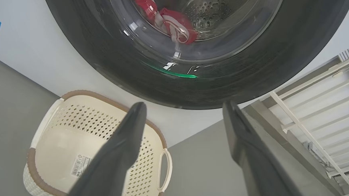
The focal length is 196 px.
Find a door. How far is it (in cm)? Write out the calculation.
Position in the image: (87, 40)
Edge pixels: (57, 22), (341, 22)
Size in pixels = 341 - 57 = 284 px
True size ~ 47.3 cm
Depth = focal length * true size / size in pixels = 196 * 47.3 / 284 = 32.6 cm
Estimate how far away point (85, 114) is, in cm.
48.4
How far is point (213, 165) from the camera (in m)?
0.86
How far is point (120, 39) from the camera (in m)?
0.37
